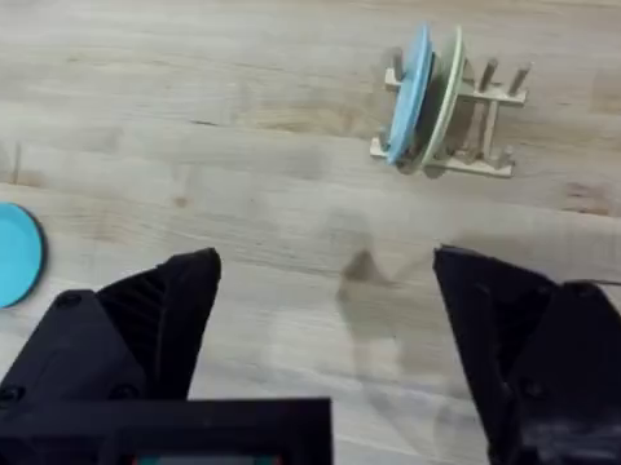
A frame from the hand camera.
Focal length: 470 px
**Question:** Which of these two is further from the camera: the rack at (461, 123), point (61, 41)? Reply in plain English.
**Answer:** From the camera's viewpoint, the farther of the rack at (461, 123) and point (61, 41) is point (61, 41).

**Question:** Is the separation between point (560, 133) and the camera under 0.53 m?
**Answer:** Yes

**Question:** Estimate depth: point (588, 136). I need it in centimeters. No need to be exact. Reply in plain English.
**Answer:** Relative to the camera, point (588, 136) sits at a depth of 42 cm.

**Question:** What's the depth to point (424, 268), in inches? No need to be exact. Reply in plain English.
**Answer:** Measured from the camera, point (424, 268) is 17 in away.

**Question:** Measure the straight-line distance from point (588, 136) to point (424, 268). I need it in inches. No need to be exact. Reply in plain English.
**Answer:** Straight-line distance, point (588, 136) to point (424, 268): 7 in.

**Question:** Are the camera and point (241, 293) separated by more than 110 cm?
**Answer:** No

